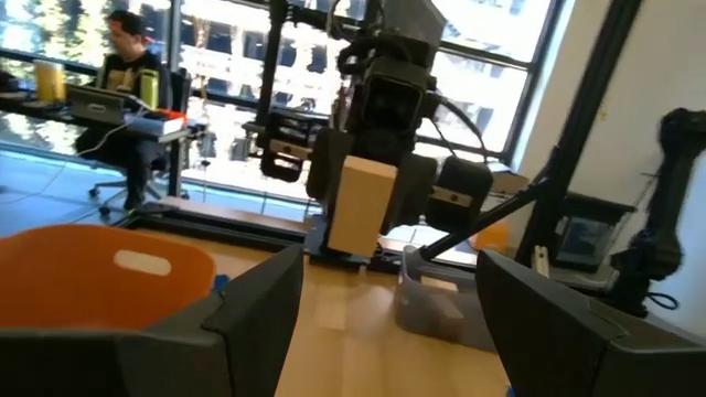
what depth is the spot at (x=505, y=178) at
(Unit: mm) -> 2858 mm
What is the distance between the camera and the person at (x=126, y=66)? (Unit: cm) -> 198.0 cm
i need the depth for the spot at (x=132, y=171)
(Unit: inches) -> 75.1 in
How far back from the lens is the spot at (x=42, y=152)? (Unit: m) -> 3.020 m
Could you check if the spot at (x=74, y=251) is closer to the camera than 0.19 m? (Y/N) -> N
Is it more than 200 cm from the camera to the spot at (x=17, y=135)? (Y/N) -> Y
